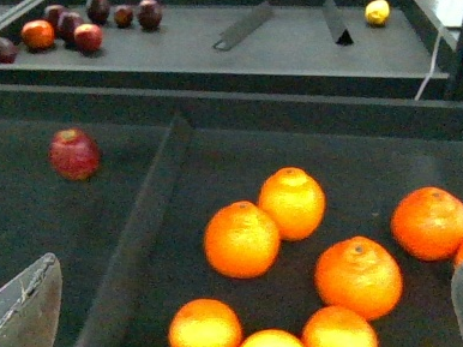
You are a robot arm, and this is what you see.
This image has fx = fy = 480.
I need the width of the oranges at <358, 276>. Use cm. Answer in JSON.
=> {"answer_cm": 9.8}
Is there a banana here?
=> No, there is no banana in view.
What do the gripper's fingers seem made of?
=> Grey plastic or metal
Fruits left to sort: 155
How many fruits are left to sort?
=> There are 155 fruits left to sort.
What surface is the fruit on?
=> A dark, divided display surface
